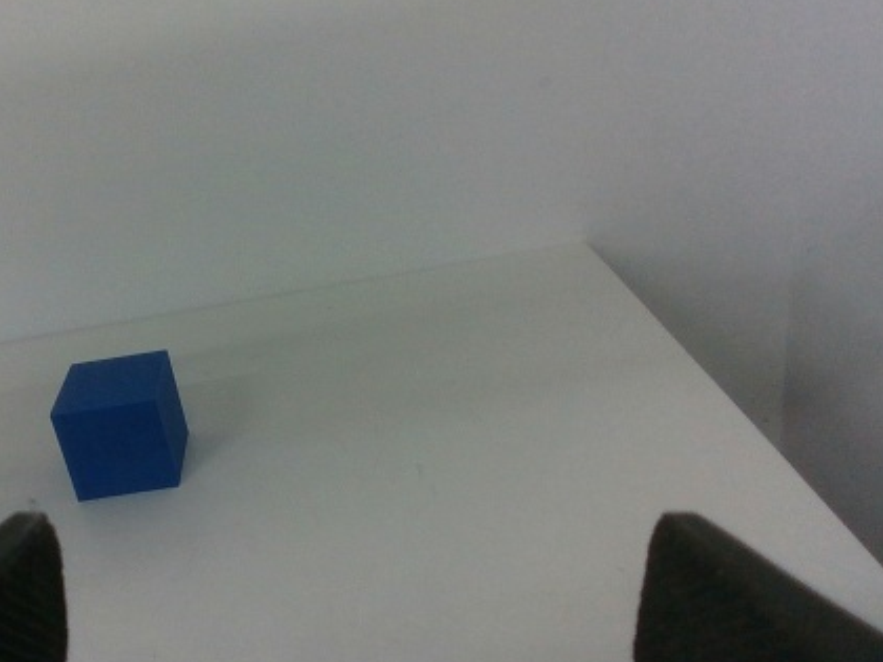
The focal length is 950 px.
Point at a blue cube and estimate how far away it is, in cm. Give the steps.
Position in the image: (120, 425)
Edge pixels: (109, 361), (130, 493)
Apparent span = sqrt((130 - 109)^2 + (493 - 361)^2) = 134 px
Real span: about 6.6 cm
Distance = focal length * real span / apparent span = 950 * 6.6 / 134 = 46.8 cm
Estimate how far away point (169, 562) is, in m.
0.418
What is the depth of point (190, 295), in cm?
66.9
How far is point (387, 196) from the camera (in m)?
0.645
